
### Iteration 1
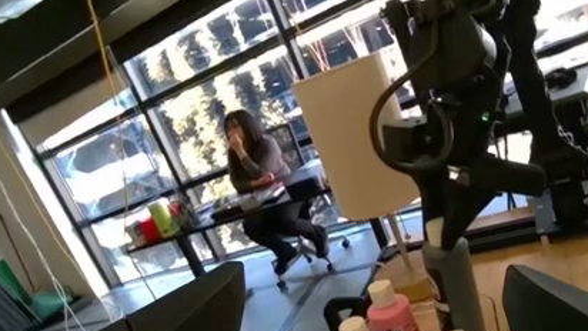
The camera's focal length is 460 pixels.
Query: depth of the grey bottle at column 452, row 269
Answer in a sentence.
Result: The distance between the camera and the grey bottle at column 452, row 269 comes out to 0.46 m.
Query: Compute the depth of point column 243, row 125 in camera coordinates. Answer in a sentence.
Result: Measured from the camera, point column 243, row 125 is 2.96 m away.

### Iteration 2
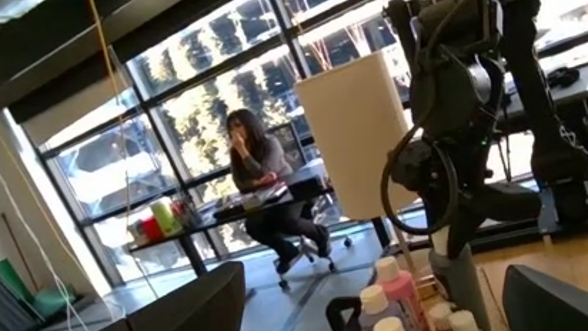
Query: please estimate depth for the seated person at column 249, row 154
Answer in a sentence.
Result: The seated person at column 249, row 154 is at a depth of 2.94 m.
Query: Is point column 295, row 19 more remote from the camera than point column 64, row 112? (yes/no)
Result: No
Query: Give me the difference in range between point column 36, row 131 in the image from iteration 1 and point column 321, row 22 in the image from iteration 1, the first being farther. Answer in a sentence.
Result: Point column 36, row 131 in the image from iteration 1 is more remote from the camera than point column 321, row 22 in the image from iteration 1 by 1.12 m.
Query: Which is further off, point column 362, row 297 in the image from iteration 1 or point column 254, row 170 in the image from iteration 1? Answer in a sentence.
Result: Seen from the camera, of point column 362, row 297 in the image from iteration 1 and point column 254, row 170 in the image from iteration 1 the further one is point column 254, row 170 in the image from iteration 1.

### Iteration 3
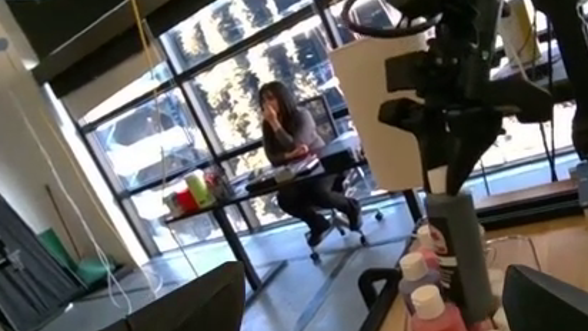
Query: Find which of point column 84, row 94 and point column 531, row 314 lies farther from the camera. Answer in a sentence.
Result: Looking at point column 84, row 94 and point column 531, row 314, the one further back is point column 84, row 94.

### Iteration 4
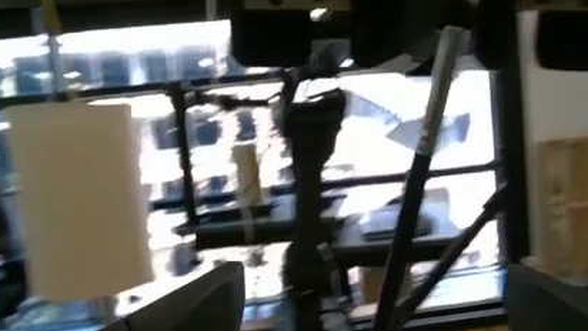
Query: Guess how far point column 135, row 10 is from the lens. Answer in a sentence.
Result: The scene depth at point column 135, row 10 is 3.31 m.

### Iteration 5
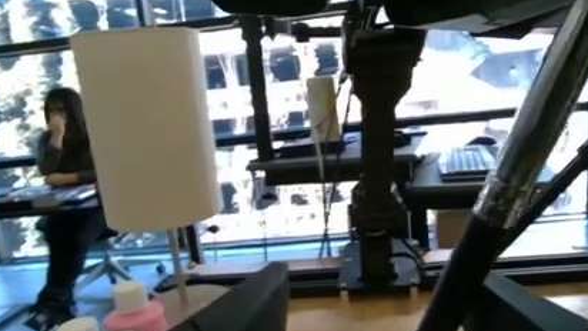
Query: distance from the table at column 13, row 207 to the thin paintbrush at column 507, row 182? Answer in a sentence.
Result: The straight-line distance between the table at column 13, row 207 and the thin paintbrush at column 507, row 182 is 2.40 m.
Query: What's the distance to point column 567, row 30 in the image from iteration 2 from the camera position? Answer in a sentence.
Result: Point column 567, row 30 in the image from iteration 2 sits 2.96 m from the camera.
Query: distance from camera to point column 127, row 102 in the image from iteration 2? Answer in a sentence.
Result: Relative to the camera, point column 127, row 102 in the image from iteration 2 sits at a depth of 4.29 m.
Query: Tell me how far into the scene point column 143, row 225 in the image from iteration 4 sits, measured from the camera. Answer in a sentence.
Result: Judging by eye, point column 143, row 225 in the image from iteration 4 is 0.63 m from the camera.
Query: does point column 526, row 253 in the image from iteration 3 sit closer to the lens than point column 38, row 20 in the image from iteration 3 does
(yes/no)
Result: Yes
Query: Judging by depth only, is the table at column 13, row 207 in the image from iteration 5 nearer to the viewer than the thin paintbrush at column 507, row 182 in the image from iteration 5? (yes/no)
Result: No
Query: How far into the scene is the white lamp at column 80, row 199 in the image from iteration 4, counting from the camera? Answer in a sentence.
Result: The distance from the camera to the white lamp at column 80, row 199 in the image from iteration 4 is 0.60 m.
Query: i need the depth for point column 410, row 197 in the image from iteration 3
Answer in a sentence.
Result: The scene depth at point column 410, row 197 in the image from iteration 3 is 2.59 m.
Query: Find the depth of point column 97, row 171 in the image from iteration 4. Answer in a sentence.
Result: From where the picture was taken, point column 97, row 171 in the image from iteration 4 is about 0.60 m away.
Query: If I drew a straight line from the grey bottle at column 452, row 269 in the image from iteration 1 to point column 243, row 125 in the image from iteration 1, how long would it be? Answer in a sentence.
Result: The segment joining the grey bottle at column 452, row 269 in the image from iteration 1 and point column 243, row 125 in the image from iteration 1 has a length of 2.57 m.
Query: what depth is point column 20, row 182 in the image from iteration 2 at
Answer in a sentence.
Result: Looking through the camera, point column 20, row 182 in the image from iteration 2 is about 4.68 m away.
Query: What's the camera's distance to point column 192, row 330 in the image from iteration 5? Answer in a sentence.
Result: Point column 192, row 330 in the image from iteration 5 appears at a camera distance of 0.07 m.
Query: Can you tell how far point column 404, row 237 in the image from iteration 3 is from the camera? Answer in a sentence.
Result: In camera coordinates, point column 404, row 237 in the image from iteration 3 has a depth of 3.09 m.
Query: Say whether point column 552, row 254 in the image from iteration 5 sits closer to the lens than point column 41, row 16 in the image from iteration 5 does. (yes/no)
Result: Yes
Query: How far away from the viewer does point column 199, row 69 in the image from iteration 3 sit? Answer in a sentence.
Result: In camera coordinates, point column 199, row 69 in the image from iteration 3 has a depth of 4.16 m.
